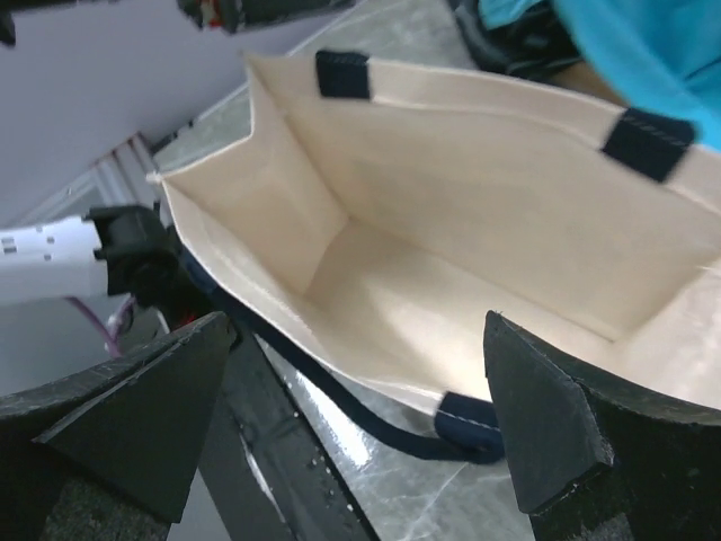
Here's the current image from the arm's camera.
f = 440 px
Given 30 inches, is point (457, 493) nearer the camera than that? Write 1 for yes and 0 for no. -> 1
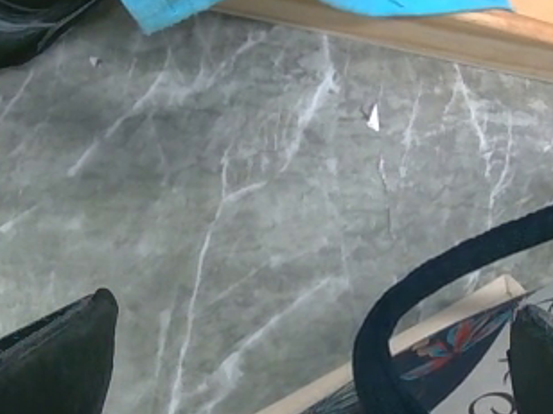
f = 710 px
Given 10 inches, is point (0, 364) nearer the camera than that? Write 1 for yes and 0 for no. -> 1
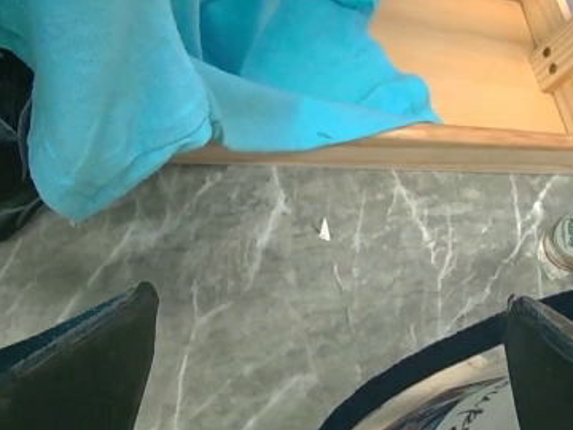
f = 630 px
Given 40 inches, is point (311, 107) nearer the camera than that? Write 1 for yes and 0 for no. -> 1
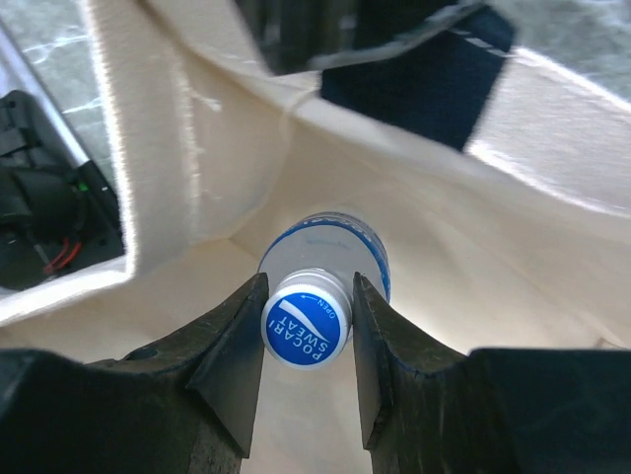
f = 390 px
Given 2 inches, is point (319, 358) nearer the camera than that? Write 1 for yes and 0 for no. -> 0
